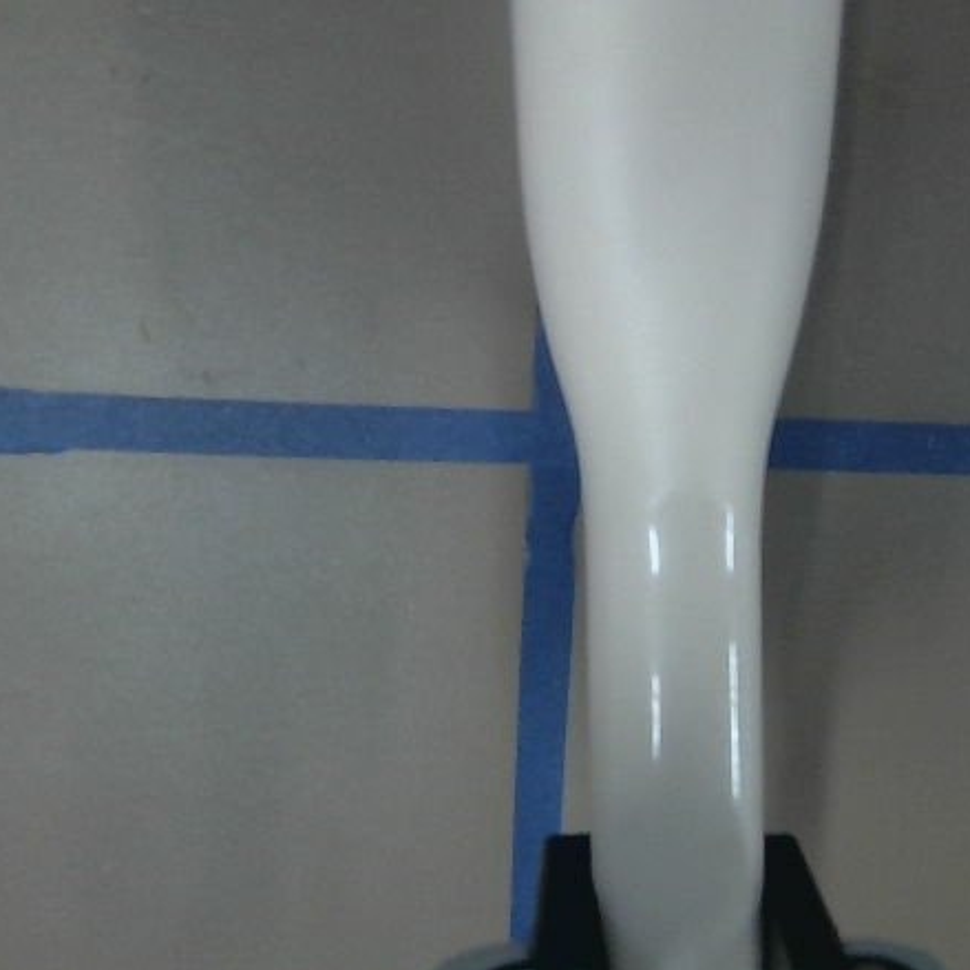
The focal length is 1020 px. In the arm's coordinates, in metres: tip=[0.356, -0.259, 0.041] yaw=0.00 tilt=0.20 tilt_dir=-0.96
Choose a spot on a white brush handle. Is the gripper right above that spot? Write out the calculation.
White brush handle: at (672, 116)
Spot straight below the gripper: (674, 907)
Gap right in the image ≈ -0.002 m
Gap up in the image ≈ 0.114 m
Image right, in the arm's axes = (cos(yaw), sin(yaw)) = (cos(0.00), sin(0.00)) = (1.000, 0.000)
Image up, in the arm's axes = (-sin(yaw), cos(yaw)) = (0.000, 1.000)
Move = gap right * image right + gap up * image up = -0.002 * (1.000, 0.000) + 0.114 * (0.000, 1.000) = (-0.002, 0.114) m
Target = tip + move = (0.356, -0.259) + (-0.002, 0.114) = (0.354, -0.145) m
Length of the move = sqrt((-0.002)^2 + 0.114^2) = 0.114 m
Lined up (within 0.02 m)? 0.114 >= 0.02, so no
